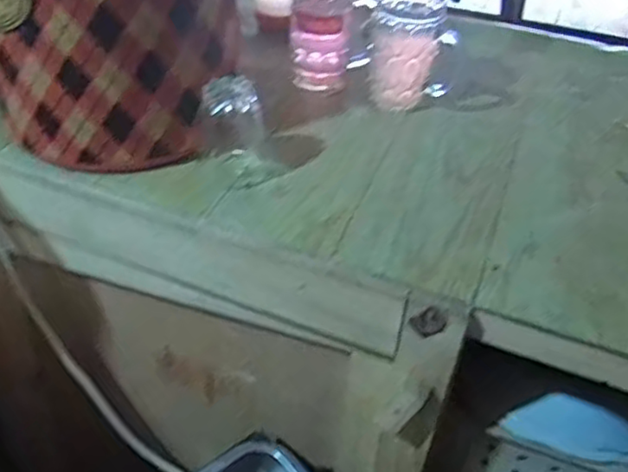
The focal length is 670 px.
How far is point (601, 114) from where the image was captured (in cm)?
80.5

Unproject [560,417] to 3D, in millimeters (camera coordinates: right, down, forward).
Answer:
(246, 181, 712)

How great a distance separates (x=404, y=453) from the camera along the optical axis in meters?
0.712

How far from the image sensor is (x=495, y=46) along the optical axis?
37.15 inches

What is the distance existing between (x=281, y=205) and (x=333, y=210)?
0.051 metres

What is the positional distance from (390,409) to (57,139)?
16.18 inches

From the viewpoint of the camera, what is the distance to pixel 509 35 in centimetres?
96.9

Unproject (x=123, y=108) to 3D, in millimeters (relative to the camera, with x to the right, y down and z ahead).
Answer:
(-179, -119, 610)

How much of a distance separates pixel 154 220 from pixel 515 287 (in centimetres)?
33.4

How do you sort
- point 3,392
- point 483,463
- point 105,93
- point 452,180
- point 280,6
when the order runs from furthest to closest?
1. point 3,392
2. point 280,6
3. point 483,463
4. point 452,180
5. point 105,93

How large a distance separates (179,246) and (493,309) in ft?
0.957

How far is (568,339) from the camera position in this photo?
561mm

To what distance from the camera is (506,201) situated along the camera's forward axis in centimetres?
67.5

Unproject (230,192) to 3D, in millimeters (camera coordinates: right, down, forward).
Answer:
(-83, -43, 652)

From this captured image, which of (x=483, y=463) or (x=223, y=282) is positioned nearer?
(x=223, y=282)

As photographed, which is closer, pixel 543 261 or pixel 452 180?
pixel 543 261

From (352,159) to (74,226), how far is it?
0.302m

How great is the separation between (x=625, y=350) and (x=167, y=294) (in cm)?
43.3

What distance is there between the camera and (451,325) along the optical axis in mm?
578

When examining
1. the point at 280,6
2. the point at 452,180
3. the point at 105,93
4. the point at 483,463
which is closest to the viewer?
the point at 105,93

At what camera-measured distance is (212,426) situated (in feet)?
2.864

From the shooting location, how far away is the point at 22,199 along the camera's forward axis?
688mm

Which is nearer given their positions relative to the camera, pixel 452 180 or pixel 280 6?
pixel 452 180
